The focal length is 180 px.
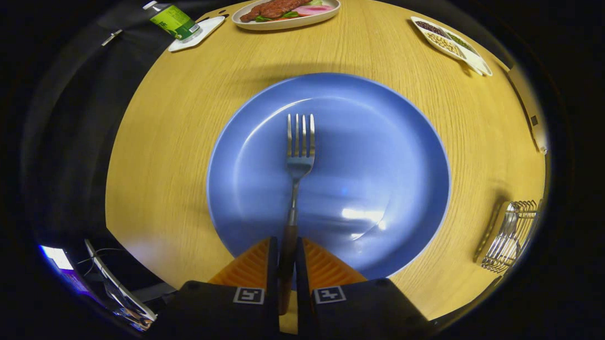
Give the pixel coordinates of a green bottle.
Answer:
(174, 20)

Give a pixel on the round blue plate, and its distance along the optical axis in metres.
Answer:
(381, 130), 0.148 metres

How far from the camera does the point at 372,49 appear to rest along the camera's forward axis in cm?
17.3

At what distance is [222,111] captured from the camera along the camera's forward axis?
0.187 m

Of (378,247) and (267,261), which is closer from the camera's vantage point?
(267,261)

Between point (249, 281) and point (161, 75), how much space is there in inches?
16.69

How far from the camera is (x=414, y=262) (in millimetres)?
133

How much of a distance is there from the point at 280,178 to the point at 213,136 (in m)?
0.099

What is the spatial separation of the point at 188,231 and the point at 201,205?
46mm

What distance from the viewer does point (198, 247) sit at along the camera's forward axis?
16.8cm

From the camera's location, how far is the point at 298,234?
14.8cm

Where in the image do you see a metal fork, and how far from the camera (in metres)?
(298,155), 0.154 metres

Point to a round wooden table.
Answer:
[171,130]

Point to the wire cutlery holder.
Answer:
(510, 236)

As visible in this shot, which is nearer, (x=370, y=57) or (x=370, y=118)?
(x=370, y=118)

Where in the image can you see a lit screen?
[60,260]

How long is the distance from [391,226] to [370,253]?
3.3cm

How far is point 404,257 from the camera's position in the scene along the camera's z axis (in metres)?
0.116

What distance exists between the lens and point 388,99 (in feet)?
0.449

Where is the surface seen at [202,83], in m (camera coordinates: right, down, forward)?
(-0.140, -0.144, 0.203)

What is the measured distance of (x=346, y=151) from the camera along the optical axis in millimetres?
152

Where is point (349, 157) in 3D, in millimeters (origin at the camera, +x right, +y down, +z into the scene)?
(40, -12, 151)

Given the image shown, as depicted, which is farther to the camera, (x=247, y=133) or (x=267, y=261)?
(x=247, y=133)
